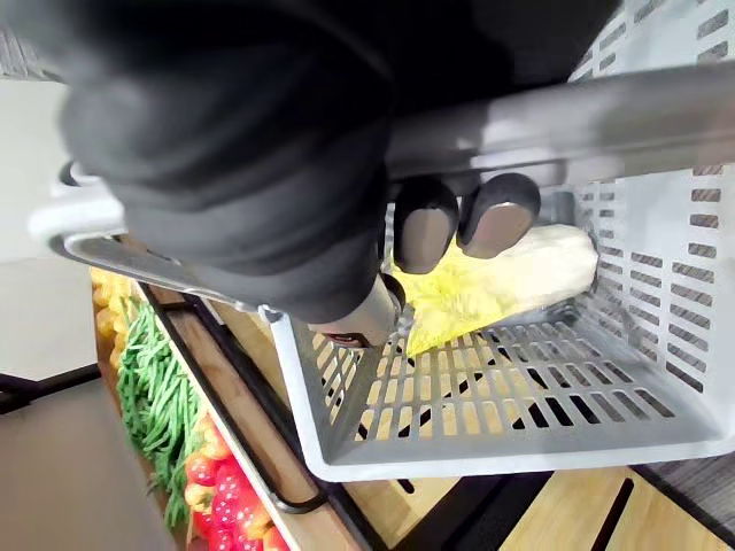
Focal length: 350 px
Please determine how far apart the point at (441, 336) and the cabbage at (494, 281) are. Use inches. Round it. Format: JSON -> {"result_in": 3}
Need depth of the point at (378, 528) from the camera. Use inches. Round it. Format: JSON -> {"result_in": 18}
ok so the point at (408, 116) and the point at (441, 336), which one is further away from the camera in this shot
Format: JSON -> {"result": "point at (441, 336)"}
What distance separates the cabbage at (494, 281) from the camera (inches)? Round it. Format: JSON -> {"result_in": 13}
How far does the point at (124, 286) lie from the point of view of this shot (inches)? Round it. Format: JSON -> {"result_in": 31}
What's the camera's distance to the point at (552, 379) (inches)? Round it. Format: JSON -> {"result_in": 12}
